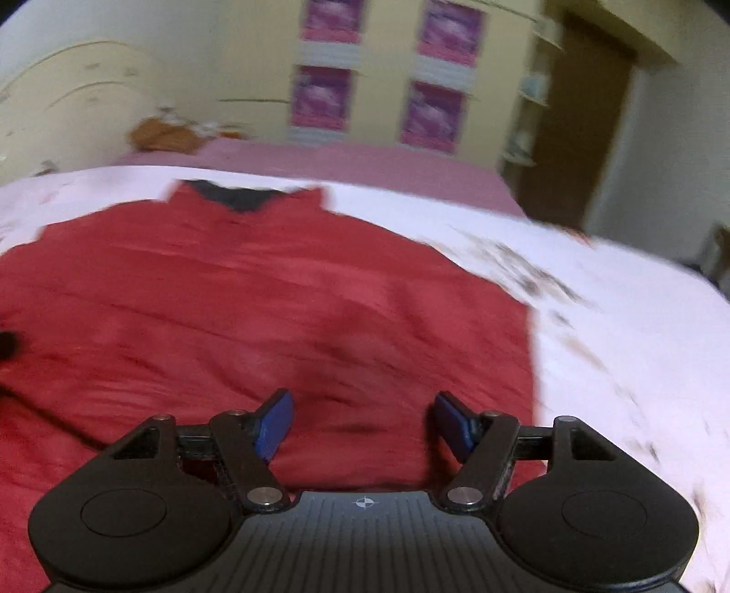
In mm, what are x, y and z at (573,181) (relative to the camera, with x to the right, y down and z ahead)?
(1686, -1112, 2279)

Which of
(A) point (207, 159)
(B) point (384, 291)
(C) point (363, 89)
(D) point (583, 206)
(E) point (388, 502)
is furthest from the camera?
(D) point (583, 206)

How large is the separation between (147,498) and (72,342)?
7.13 inches

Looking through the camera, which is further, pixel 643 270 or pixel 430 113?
pixel 430 113

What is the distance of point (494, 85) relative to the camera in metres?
1.625

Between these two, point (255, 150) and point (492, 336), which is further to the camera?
point (255, 150)

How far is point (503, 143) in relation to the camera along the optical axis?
1.871 metres

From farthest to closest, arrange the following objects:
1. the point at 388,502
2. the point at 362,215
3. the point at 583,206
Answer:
the point at 583,206 → the point at 362,215 → the point at 388,502

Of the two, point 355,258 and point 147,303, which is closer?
point 147,303

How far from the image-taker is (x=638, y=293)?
36.8 cm

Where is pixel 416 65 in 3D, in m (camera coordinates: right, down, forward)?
(0.288, -1.477, 1.598)

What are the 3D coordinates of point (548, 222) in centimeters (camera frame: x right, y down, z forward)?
(152.9, -80.2, 253.3)

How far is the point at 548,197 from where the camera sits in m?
2.401

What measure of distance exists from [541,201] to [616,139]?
91.7 centimetres

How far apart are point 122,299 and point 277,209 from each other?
17.2 cm

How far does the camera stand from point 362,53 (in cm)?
157.0

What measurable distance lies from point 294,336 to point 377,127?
206.4 cm

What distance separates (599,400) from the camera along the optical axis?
0.214 m

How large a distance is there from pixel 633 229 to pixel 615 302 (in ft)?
8.055

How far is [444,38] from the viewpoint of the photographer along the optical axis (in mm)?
1464

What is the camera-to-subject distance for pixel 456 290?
259 millimetres

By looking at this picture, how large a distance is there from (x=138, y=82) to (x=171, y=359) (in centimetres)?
163.3

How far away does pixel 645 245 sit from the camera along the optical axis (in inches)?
71.81
